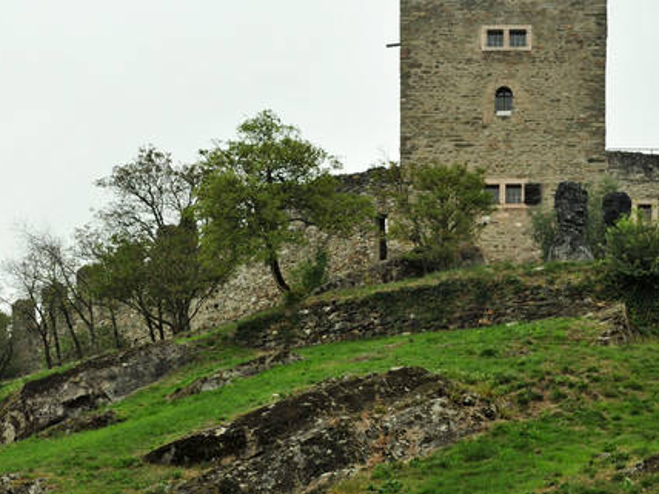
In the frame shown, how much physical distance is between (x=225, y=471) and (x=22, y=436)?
12489 mm

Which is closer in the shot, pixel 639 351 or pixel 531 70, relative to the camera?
pixel 639 351

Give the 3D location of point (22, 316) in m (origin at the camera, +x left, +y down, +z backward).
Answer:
(12.90, 2.96, -66.73)

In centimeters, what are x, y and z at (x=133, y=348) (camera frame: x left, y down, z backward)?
(546, 287, -4426)

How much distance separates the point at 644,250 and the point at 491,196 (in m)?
12.1

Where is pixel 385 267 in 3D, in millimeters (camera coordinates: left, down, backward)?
(-1838, 674, -50973)

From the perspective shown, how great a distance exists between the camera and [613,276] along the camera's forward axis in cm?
4116

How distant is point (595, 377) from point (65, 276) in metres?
37.1

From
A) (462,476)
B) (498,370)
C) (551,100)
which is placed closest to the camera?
(462,476)

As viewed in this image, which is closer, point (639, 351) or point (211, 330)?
point (639, 351)

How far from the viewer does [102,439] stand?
32672mm

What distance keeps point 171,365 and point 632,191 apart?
1988 centimetres

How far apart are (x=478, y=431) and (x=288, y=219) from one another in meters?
19.7

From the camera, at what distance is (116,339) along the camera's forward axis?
2316 inches

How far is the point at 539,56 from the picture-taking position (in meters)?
54.8

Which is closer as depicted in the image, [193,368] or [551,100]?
[193,368]

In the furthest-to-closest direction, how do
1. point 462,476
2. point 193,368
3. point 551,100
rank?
point 551,100
point 193,368
point 462,476

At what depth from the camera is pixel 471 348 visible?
1445 inches

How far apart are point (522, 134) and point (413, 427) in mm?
26420

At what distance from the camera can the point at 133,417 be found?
35.8 metres

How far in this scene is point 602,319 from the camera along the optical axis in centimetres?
4037

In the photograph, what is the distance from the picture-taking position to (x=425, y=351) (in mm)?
36677

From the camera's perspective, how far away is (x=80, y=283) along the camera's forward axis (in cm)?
5827
